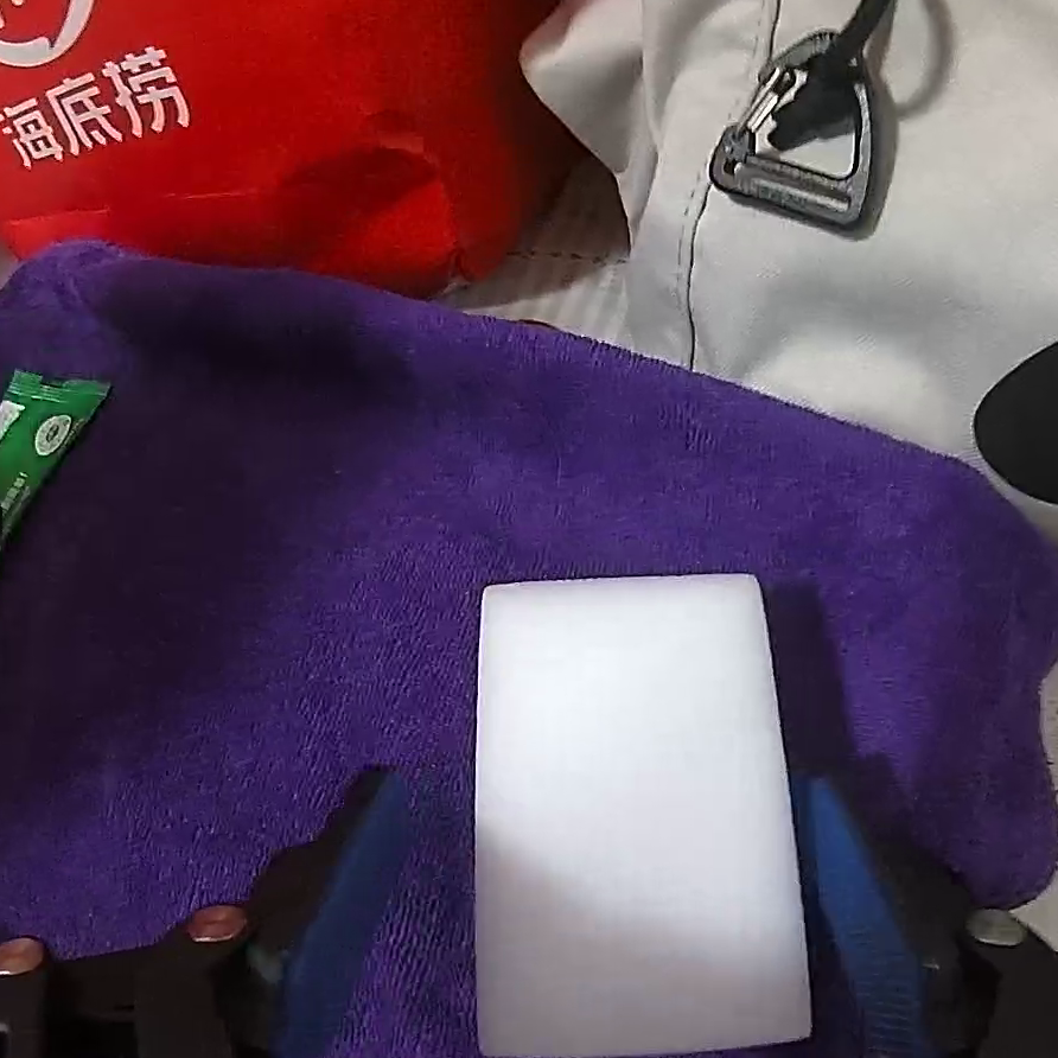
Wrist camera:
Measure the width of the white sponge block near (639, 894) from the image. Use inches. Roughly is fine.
2 in
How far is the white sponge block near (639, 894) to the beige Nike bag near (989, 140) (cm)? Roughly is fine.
~14 cm
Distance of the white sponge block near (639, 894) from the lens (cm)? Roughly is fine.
Somewhere near 10 cm.
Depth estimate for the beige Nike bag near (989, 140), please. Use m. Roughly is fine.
The beige Nike bag near (989, 140) sits about 0.10 m away.
